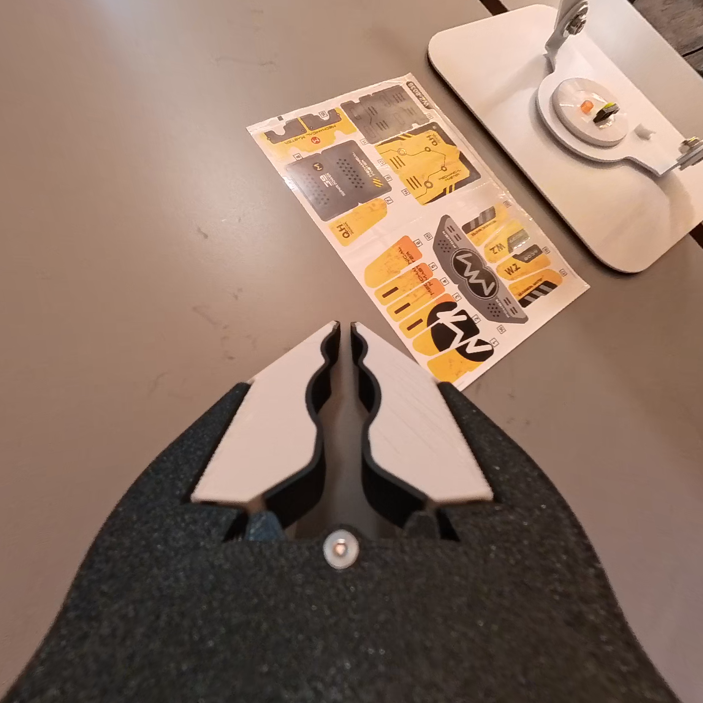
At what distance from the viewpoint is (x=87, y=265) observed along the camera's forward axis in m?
0.141

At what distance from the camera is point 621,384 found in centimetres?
18.0

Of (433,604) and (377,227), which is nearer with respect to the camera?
(433,604)

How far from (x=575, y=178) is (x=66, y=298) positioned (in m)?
0.311

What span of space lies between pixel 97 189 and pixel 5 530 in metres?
0.151

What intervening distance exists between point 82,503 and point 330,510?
9.6 centimetres

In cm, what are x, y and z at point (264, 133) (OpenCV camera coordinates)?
(-5.1, -12.7, 18.1)

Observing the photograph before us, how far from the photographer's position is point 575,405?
0.558 feet

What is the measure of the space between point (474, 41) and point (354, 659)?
35.5 cm

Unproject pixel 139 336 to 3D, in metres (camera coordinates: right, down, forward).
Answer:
(-0.095, -0.007, 0.137)

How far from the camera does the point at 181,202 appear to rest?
6.26 inches

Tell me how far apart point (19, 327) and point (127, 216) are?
67 mm

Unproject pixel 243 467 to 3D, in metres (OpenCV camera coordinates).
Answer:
(-0.025, 0.027, 0.070)

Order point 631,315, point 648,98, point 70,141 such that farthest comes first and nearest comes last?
point 648,98 > point 631,315 > point 70,141

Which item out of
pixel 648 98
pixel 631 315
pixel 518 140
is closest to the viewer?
pixel 631 315

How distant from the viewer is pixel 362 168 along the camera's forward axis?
188 millimetres

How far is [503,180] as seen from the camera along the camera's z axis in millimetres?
209

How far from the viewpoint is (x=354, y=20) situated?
224mm

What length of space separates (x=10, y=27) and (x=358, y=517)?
31.2 cm

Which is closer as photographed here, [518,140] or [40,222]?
[40,222]

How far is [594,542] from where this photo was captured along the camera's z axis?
15.0 centimetres

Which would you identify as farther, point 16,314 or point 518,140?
point 518,140

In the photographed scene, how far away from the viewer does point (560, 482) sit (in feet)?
0.511
